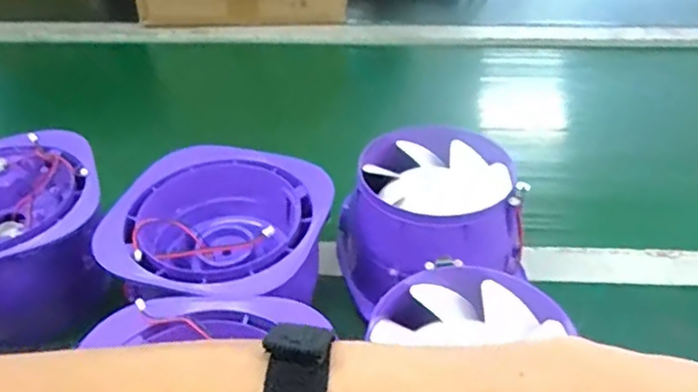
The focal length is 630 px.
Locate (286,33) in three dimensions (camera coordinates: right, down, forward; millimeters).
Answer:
(-85, -221, 850)

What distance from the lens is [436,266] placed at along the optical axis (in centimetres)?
37.3

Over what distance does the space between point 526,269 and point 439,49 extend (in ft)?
1.53

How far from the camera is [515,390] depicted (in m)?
0.21

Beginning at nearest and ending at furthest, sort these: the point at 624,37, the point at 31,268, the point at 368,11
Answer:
1. the point at 31,268
2. the point at 624,37
3. the point at 368,11

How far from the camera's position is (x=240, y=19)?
33.01 inches

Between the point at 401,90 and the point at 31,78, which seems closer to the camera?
the point at 401,90

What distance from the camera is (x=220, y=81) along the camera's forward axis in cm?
92.3

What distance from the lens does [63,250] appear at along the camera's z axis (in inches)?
16.66

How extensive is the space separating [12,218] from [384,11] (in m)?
0.78

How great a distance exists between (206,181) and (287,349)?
26.6 cm

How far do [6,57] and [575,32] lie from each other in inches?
34.56

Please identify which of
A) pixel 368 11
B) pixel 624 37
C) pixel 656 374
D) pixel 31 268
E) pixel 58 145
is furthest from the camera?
pixel 368 11

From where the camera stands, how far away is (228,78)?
0.92 m

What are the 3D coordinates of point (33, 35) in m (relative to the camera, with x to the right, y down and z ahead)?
(-0.462, -0.235, 0.916)

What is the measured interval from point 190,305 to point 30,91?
37.77 inches

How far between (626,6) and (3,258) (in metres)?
0.98

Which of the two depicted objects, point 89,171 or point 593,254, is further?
point 593,254

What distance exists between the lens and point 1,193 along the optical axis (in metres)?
0.46

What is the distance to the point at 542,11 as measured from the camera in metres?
0.96

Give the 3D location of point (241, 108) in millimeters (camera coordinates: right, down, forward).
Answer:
(-164, -133, 954)

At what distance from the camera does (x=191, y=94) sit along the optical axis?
0.95m

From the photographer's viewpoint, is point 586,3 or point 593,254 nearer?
point 593,254
